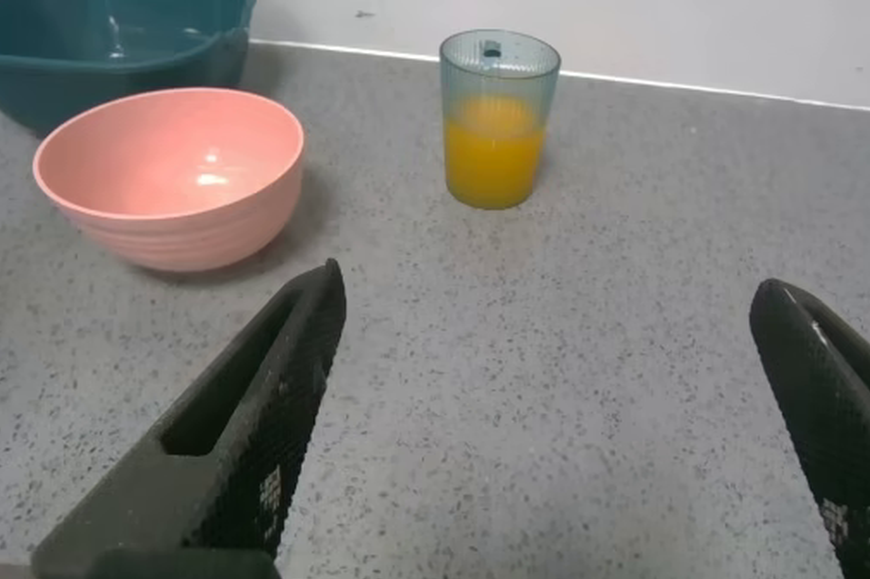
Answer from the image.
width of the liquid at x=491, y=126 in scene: 7.0 cm.
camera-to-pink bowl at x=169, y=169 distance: 39.3 cm.
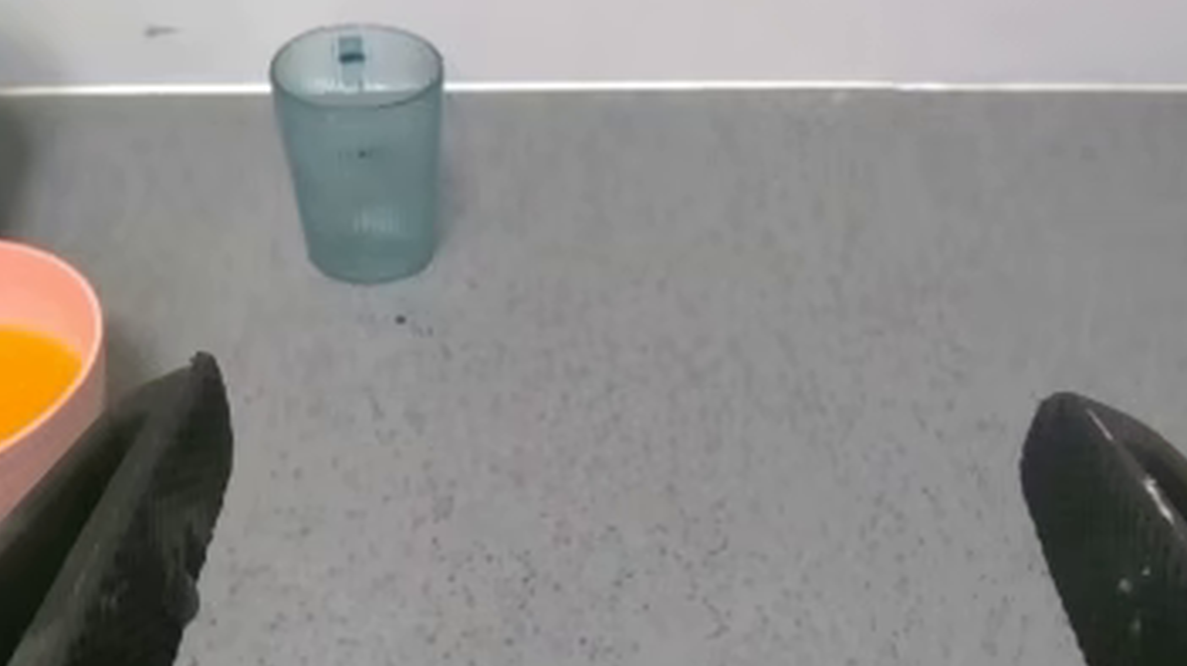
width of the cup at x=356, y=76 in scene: 7.4 cm.
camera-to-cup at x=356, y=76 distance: 57.5 cm.
